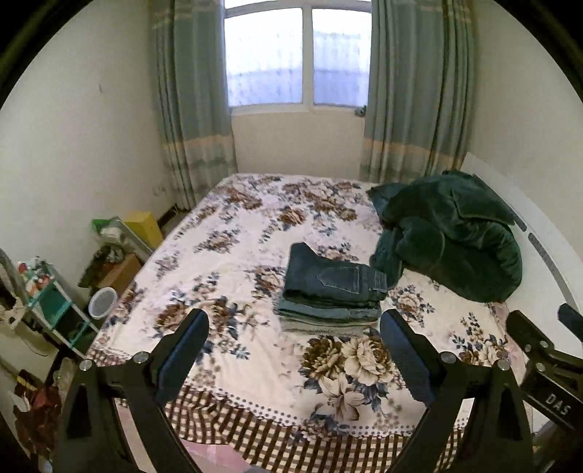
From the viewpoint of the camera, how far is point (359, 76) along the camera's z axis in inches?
55.64

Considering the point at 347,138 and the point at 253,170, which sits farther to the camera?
the point at 253,170

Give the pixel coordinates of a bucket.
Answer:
(103, 302)

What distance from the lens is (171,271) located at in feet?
3.01

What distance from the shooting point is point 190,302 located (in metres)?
0.78

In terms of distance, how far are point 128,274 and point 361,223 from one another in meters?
1.63

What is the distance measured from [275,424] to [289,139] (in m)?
1.89

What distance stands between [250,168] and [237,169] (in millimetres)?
130

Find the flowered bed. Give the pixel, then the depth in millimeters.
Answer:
[233, 255], 994 millimeters

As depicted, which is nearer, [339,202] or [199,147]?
[339,202]

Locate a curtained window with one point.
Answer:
[299, 55]

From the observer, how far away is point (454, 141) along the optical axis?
1.28 meters

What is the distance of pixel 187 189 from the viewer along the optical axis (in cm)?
207.7

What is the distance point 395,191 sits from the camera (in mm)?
1184

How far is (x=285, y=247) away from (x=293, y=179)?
0.76 metres

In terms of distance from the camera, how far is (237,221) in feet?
3.98

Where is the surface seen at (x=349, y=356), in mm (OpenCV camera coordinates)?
(180, 351, 637)

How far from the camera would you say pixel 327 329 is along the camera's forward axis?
67.4 cm

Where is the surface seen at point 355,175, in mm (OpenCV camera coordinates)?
(539, -611, 1809)

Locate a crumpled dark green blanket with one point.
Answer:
(448, 237)

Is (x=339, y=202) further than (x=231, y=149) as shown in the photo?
No
